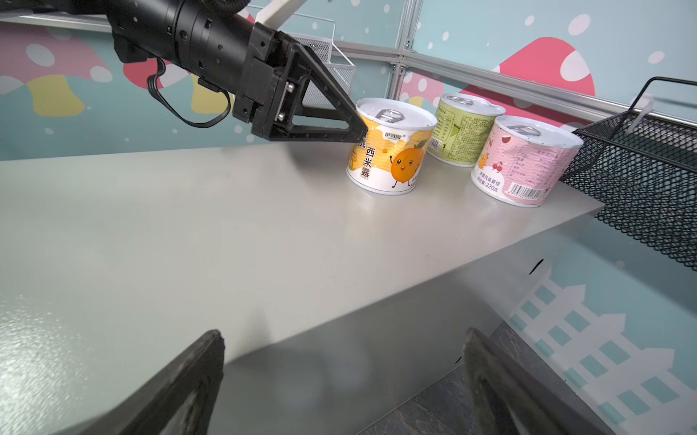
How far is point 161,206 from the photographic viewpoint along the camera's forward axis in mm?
175

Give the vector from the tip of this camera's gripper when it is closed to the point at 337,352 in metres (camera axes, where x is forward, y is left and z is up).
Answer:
(0.060, 0.002, -0.035)

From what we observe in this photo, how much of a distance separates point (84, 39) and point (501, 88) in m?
0.787

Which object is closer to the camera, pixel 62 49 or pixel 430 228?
pixel 430 228

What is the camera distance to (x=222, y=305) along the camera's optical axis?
0.125 meters

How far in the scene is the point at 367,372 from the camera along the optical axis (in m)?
0.210

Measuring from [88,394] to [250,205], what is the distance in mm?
121

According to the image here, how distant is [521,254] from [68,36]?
74.5cm

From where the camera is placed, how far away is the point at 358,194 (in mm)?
223

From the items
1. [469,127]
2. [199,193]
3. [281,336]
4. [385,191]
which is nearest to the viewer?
[281,336]

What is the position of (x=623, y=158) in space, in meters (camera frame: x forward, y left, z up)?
(0.264, -0.305, 0.049)

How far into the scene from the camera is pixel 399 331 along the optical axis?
0.187 metres

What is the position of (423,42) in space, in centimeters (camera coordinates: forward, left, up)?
(68.0, -22.5, 43.0)

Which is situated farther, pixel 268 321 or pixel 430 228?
pixel 430 228

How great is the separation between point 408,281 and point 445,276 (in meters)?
0.032

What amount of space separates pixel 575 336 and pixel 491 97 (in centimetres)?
49.0

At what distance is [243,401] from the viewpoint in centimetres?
13.1

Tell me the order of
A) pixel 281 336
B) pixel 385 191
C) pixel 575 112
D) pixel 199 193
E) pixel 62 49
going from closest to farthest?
pixel 281 336
pixel 199 193
pixel 385 191
pixel 575 112
pixel 62 49

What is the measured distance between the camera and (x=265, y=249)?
158 mm

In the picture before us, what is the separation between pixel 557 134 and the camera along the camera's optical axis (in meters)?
0.235

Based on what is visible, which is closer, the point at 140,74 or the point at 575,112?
the point at 575,112

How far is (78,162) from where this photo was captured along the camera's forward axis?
0.200 m

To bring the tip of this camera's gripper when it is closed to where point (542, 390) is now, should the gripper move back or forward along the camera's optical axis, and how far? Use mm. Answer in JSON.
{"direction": "back", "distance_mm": 28}

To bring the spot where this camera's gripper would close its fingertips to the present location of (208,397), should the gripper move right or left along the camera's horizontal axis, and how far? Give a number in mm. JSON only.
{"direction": "left", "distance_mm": 45}

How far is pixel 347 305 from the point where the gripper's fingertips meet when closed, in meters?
0.041

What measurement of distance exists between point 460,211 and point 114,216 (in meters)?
0.267

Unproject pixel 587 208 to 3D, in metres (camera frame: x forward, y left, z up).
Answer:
(0.262, -0.264, -0.001)
